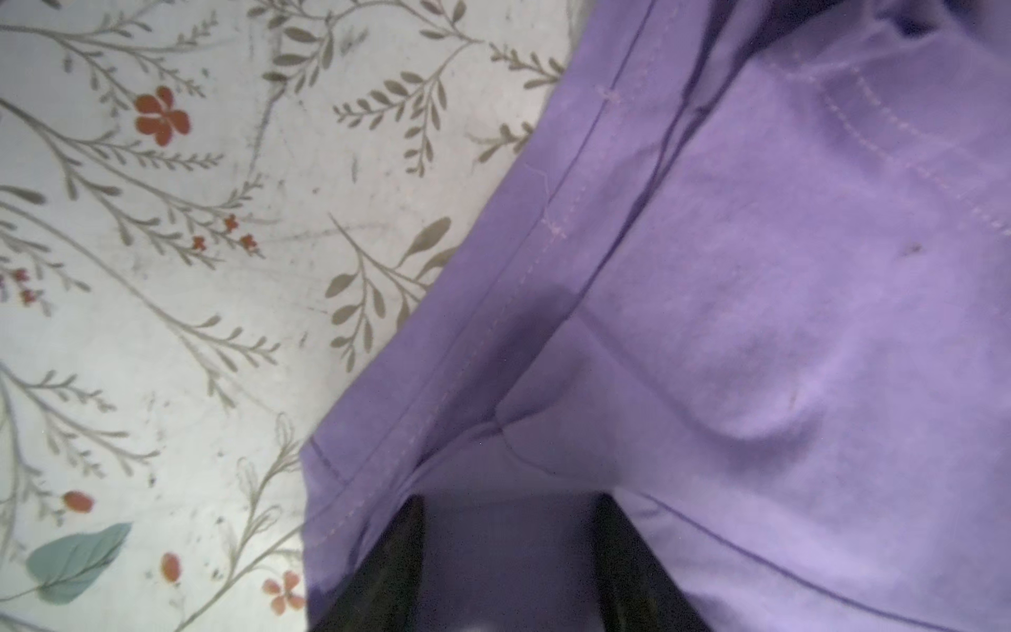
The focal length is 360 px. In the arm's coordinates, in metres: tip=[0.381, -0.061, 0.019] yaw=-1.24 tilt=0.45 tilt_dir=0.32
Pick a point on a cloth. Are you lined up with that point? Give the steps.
Cloth: pixel (711, 330)
Spot straight below the gripper: (502, 509)
Gap right in the picture: about 0.053 m
Gap up in the picture: about 0.047 m
Picture right, in the arm's axes = (cos(yaw), sin(yaw)) = (cos(-1.24), sin(-1.24)) = (0.325, -0.946)
Picture up, in the arm's axes = (-sin(yaw), cos(yaw)) = (0.946, 0.325)
Move = gap right * picture right + gap up * picture up = 0.053 * (0.325, -0.946) + 0.047 * (0.946, 0.325) = (0.062, -0.035) m
Target = tip + move = (0.381, -0.061) + (0.062, -0.035) = (0.443, -0.096) m
Length of the move = sqrt(0.062^2 + (-0.035)^2) = 0.071 m
Lined up (within 0.02 m)? 0.071 >= 0.02, so no
